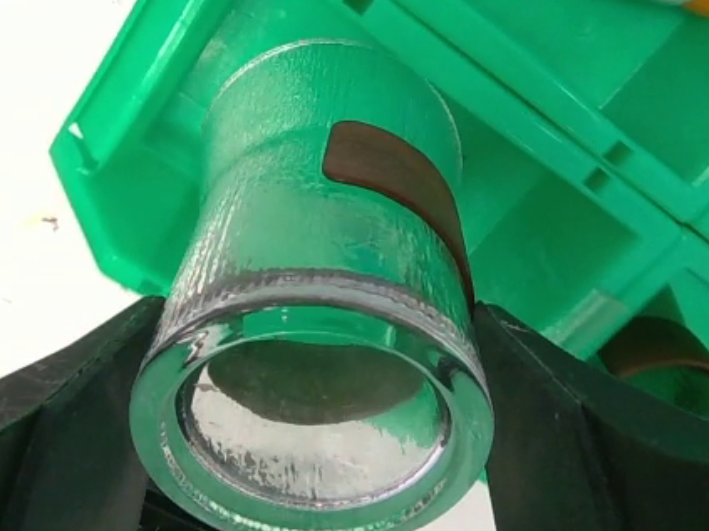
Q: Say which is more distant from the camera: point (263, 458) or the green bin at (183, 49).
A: green bin at (183, 49)
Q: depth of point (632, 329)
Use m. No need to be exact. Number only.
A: 0.26
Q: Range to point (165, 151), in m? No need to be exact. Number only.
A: 0.26
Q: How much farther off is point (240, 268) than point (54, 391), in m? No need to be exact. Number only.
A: 0.02
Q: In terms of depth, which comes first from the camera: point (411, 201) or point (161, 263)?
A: point (411, 201)
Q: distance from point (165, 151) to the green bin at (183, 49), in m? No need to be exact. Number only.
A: 0.06
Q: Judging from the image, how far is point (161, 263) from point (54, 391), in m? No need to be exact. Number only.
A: 0.13
